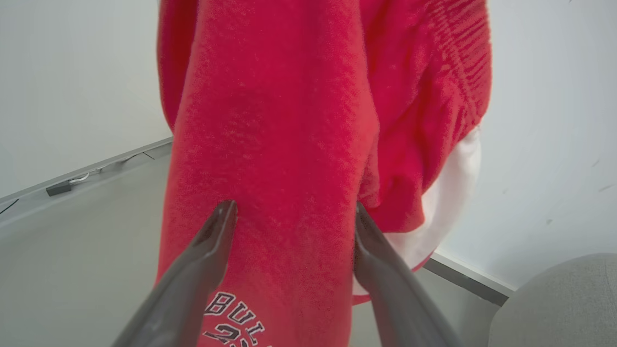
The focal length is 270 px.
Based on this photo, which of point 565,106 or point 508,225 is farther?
point 508,225

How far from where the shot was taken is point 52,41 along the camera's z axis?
620 mm

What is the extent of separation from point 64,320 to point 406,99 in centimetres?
73.1

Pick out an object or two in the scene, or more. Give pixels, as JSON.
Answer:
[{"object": "hanging cloth", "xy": [276, 147]}]

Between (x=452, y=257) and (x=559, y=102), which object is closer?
(x=559, y=102)

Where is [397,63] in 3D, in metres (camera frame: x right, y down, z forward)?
(0.036, -0.045, 0.115)

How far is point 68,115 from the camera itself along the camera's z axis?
0.70 meters

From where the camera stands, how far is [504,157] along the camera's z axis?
509 millimetres

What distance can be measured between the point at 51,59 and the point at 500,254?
3.739 feet

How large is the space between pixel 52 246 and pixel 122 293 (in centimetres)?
26.4

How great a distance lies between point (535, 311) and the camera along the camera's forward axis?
371 millimetres

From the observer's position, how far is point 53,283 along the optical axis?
54.4 cm

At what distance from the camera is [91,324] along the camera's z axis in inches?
19.17

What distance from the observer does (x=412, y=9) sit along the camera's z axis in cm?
10.6

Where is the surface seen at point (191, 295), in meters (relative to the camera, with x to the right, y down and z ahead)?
(-0.032, 0.033, 0.068)

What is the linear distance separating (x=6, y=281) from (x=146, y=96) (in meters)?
0.60

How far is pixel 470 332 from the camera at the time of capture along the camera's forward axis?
21.41 inches

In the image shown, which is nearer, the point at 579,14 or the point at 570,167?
the point at 579,14
